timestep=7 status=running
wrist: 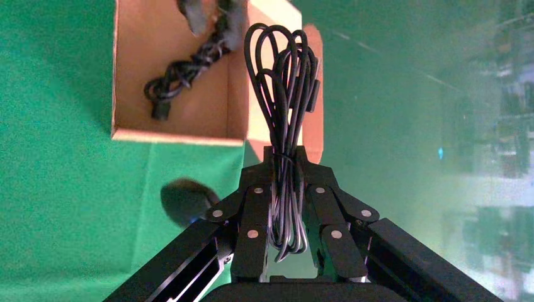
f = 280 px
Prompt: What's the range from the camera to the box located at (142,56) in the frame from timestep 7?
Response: 38.7 centimetres

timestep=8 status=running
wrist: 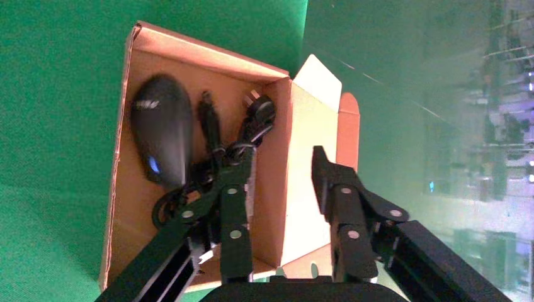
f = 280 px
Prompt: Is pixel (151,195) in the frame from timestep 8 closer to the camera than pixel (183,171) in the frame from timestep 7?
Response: Yes

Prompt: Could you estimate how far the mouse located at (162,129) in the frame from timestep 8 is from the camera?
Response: 25.4 centimetres

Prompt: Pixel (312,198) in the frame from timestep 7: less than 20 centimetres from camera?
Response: Yes

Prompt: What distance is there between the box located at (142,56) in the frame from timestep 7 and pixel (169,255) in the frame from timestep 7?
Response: 37.8 centimetres

